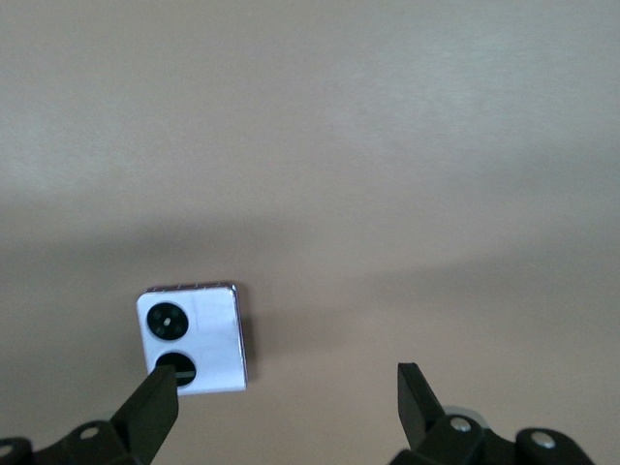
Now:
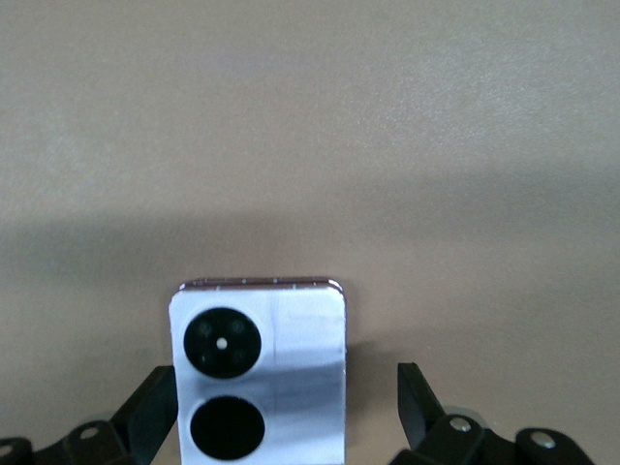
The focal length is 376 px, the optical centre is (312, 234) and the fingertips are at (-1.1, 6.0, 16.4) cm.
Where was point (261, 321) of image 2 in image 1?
[187, 309]
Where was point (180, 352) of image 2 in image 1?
[144, 328]
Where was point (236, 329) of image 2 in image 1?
[175, 314]
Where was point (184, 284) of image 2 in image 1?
[147, 289]
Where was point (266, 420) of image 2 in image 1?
[196, 363]
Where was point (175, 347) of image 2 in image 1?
[142, 325]
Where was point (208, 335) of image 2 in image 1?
[159, 317]
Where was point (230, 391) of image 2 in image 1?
[174, 348]
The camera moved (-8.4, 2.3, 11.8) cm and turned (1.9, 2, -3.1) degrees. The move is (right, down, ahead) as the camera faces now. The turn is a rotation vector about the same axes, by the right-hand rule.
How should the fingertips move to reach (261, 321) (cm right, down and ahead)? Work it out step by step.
Match in image 1: (187, 309)
Lens distortion: small
Corrected for the turn = (187, 309) rotated by (-1.9, -2, 3.1) degrees = (167, 316)
Disparity in x = 167 − 261 = -94 px
Pixels from centre = 167 − 312 = -145 px
Depth = (focal length × move right − pixels from centre × move ahead) / disparity = (376 × (-8.4) − (-145) × 11.8) / (-94) = (-3158.4 − (-1711)) / (-94) = -1447.4 / (-94) = 15.4 cm
Right of the camera = (x − centre x) × depth / focal length = (261 − 312) × 15.4 / 376 = -2.1 cm
Down from the camera = (y − centre y) × depth / focal length = (321 − 234) × 15.4 / 376 = 3.6 cm
Offset = (right, down, depth) − fingertips = (-2.1, 3.6, 15.4) − (-1.1, 6.0, 16.4) = (-1.0, -2.4, -1.0) cm
Between the fingers? no
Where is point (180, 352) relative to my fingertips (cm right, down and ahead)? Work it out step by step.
Match in image 1: (144, 328)
Lens distortion: small
Corrected for the turn = (144, 328) rotated by (-1.9, -2, 3.1) degrees = (121, 333)
Disparity in x = 121 − 180 = -59 px
Pixels from centre = 121 − 312 = -191 px
Depth = (focal length × move right − pixels from centre × move ahead) / disparity = (376 × (-8.4) − (-191) × 11.8) / (-59) = (-3158.4 − (-2253.8)) / (-59) = -904.6 / (-59) = 15.3 cm
Right of the camera = (x − centre x) × depth / focal length = (180 − 312) × 15.3 / 376 = -5.4 cm
Down from the camera = (y − centre y) × depth / focal length = (352 − 234) × 15.3 / 376 = 4.8 cm
Offset = (right, down, depth) − fingertips = (-5.4, 4.8, 15.3) − (-1.1, 6.0, 16.4) = (-4.3, -1.2, -1.1) cm
Between the fingers? maybe
